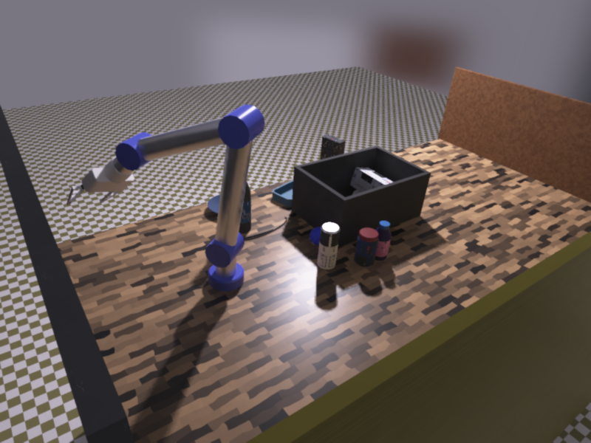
Euclidean distance the bottle seen at (383,241) to the spot at pixel (366,187) (inches):
12.9
nearer of the spot at pixel (232,128) and the spot at pixel (578,355):
spot at pixel (232,128)
range to the can seen at (328,246) (inches):
47.1
depth order the spot at pixel (366,294) vs the spot at pixel (236,164) - farther:
spot at pixel (366,294)
nearer the camera, the bottle seen at (383,241) or the spot at pixel (366,187):
bottle seen at (383,241)
range to the spot at pixel (394,224) (inches):
57.6
